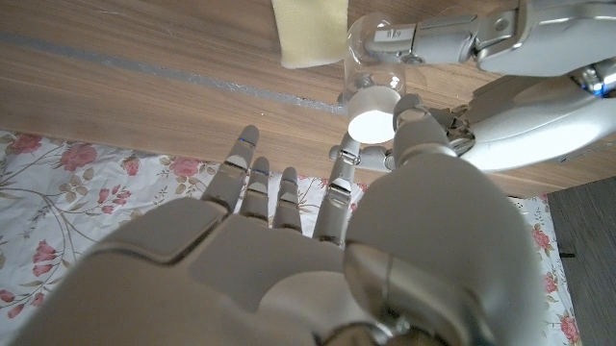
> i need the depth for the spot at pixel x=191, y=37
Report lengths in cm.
Around 25.0 centimetres.
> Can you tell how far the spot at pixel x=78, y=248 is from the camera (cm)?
Around 41.6 centimetres.
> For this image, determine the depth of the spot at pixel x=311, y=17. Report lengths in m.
Around 0.209 metres.
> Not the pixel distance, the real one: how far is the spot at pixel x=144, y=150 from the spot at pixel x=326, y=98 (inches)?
Around 17.1 inches.
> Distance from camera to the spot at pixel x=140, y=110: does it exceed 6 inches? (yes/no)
Yes.
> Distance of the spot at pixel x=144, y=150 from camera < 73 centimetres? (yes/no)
Yes.
